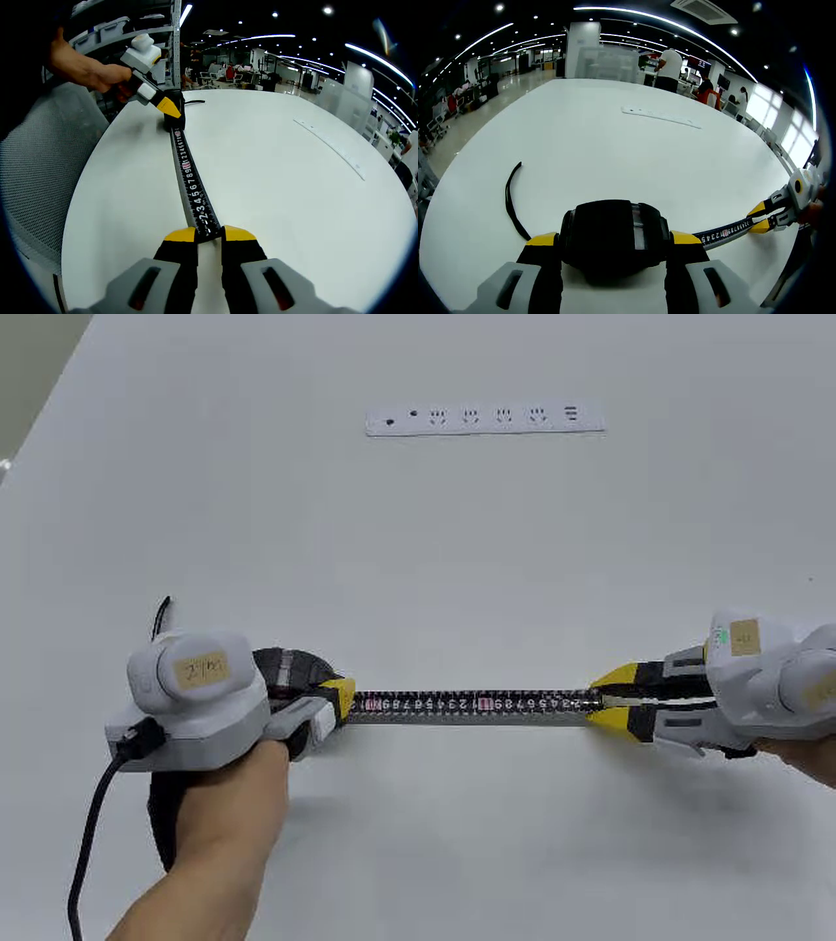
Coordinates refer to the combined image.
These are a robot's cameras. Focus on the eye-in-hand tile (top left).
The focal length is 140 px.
> Tell me if the blade located at (189, 174) is farther away than the point at (250, 74).
no
> How far is the point at (254, 190) from the blade located at (189, 174), in millimeters? Just the number.
86
> What distance separates the point at (314, 145) from the camera, in millimeters? Just the number.
274
> Please tell me the depth of the point at (314, 73) as seen from the camera. Answer in millimeters. Just the number.
3816
> Tell me how much more distant the point at (309, 88) is than the point at (254, 190). Answer in millimeters. Just the number.
4072
> What's the range from the camera to the point at (132, 177), in millimeters? Just the number.
182
